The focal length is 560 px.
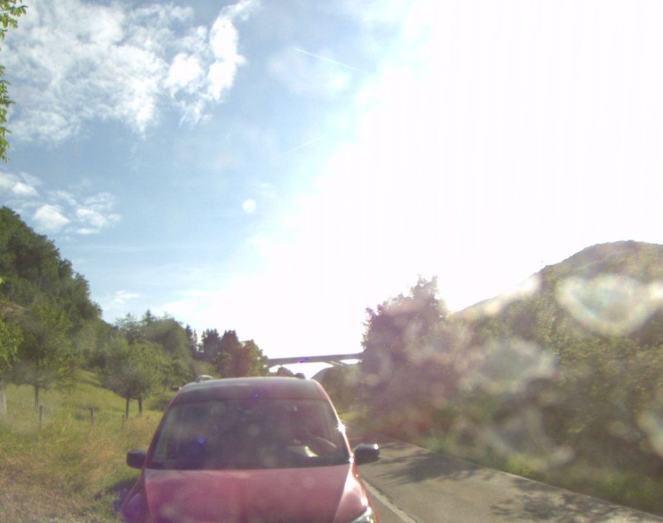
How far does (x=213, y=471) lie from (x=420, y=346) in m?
24.4

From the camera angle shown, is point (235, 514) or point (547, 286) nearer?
point (235, 514)

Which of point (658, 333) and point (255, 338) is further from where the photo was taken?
point (255, 338)

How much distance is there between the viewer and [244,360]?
6518 centimetres

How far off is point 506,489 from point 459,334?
18.4 m

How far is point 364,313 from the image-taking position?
34445 millimetres

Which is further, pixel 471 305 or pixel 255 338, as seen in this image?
pixel 255 338

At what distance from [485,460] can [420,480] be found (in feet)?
9.59

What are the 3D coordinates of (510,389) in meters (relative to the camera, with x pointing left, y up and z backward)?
(-5.11, -3.77, -17.03)

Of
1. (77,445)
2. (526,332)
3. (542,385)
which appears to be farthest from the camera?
(526,332)

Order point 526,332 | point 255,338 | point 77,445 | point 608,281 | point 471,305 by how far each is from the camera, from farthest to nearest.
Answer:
point 255,338 > point 471,305 > point 608,281 > point 526,332 > point 77,445

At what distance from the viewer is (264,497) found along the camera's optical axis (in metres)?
3.43

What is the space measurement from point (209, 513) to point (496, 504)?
6.52 m

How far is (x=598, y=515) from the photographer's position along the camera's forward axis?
25.1ft

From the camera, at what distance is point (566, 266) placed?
2441cm

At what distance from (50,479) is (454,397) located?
20823mm

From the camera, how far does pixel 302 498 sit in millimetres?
3474

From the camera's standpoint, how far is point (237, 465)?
15.5ft

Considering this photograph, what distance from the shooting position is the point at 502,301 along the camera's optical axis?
2560cm

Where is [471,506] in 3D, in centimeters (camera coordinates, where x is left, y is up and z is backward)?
(-210, -364, -827)

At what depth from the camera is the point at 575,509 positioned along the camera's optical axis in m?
8.05

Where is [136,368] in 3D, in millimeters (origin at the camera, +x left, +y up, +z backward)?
(11220, -5897, -30796)

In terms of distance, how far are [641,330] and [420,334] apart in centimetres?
1572
